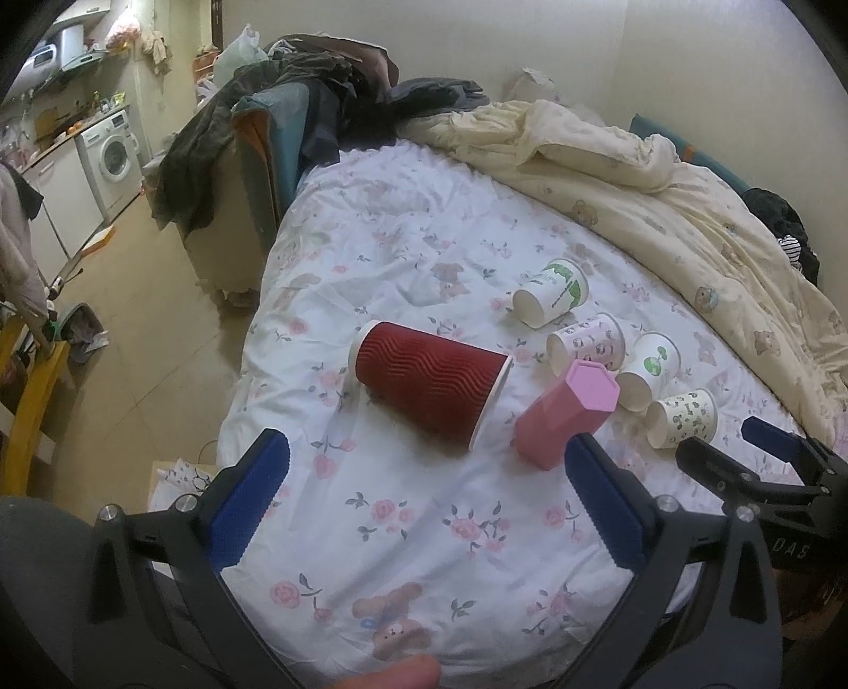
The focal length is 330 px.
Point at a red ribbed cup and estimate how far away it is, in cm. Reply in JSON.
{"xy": [429, 386], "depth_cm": 24.9}
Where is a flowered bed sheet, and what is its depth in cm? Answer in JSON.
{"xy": [424, 530], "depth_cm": 22.1}
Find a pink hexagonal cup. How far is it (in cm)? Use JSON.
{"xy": [565, 414], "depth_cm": 22.9}
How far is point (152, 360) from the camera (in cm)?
82.7
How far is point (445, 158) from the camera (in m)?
0.725
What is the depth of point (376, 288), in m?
0.380
